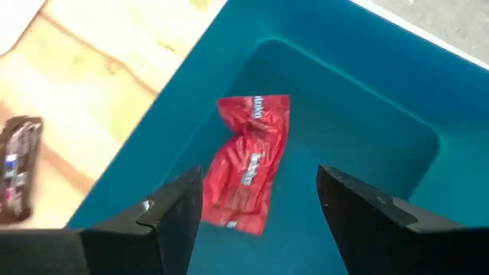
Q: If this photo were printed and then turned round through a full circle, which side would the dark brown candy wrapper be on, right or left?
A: Left
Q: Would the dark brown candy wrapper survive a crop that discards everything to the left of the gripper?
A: No
